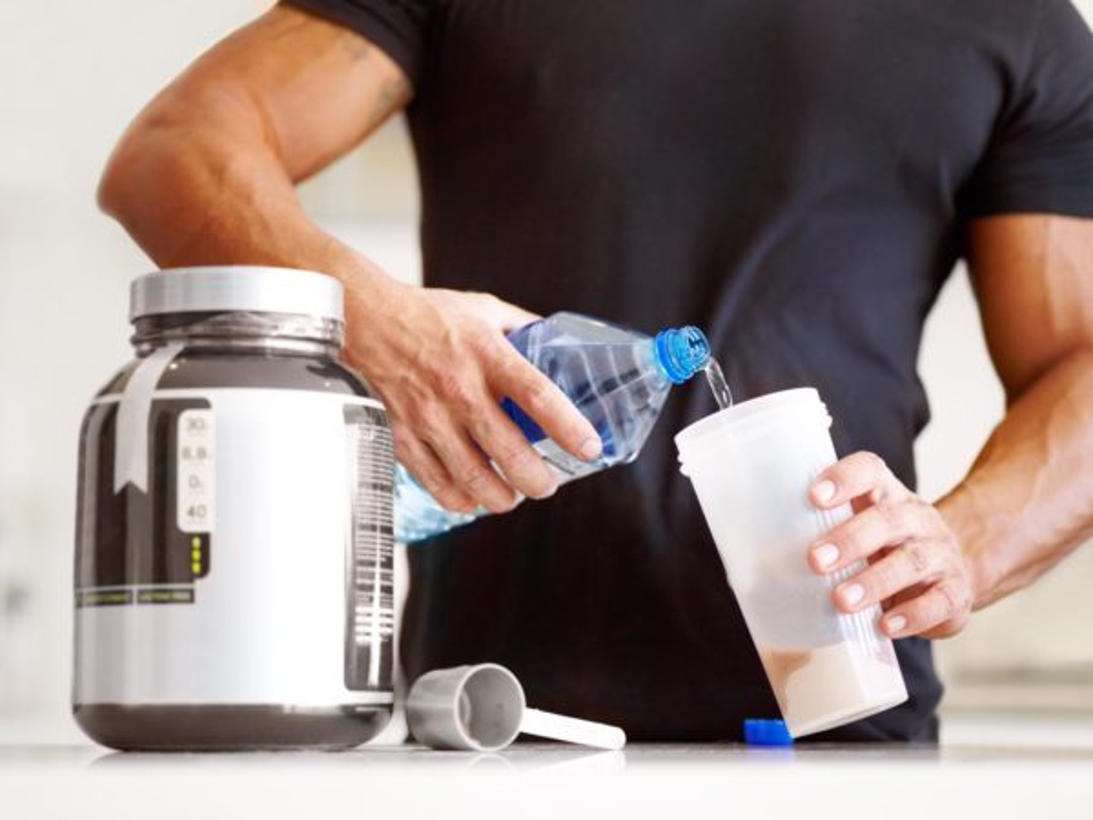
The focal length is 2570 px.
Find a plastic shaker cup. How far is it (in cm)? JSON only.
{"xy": [775, 567], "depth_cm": 141.6}
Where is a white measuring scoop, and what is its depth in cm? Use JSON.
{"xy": [490, 713], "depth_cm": 133.9}
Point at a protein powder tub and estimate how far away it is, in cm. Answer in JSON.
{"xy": [234, 523], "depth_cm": 118.0}
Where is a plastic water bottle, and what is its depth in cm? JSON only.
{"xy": [592, 387], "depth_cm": 156.3}
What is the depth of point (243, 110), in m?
1.861
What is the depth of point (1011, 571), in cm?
182.4
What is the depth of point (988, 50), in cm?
191.7
